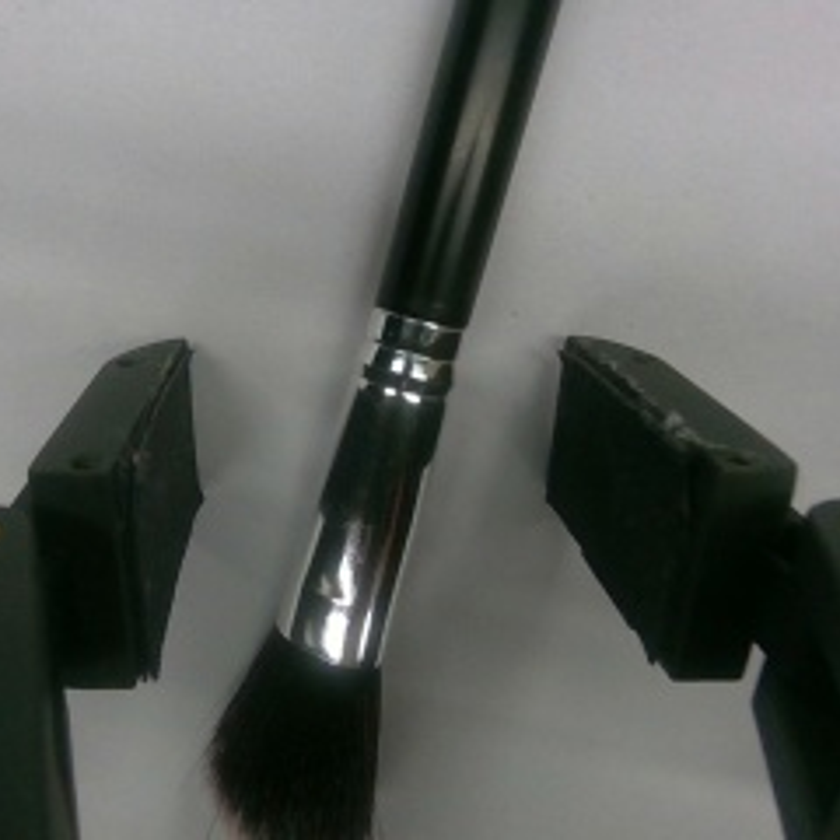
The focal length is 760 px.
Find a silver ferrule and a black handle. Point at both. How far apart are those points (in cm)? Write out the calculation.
Silver ferrule: at (334, 610), depth ≈ 10.2 cm
Black handle: at (495, 50), depth ≈ 8.7 cm
Difference across the image ≈ 7.0 cm
Depth difference = 10.2 - 8.7 = 1.5 cm
Straight-line distance = √(difference across the image² + depth difference²) = √(7.0² + 1.5²) = 7.2 cm
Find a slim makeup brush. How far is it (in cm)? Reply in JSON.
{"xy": [292, 750], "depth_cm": 10.4}
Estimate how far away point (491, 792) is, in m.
0.12
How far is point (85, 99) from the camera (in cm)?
9.6
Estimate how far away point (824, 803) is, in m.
0.06
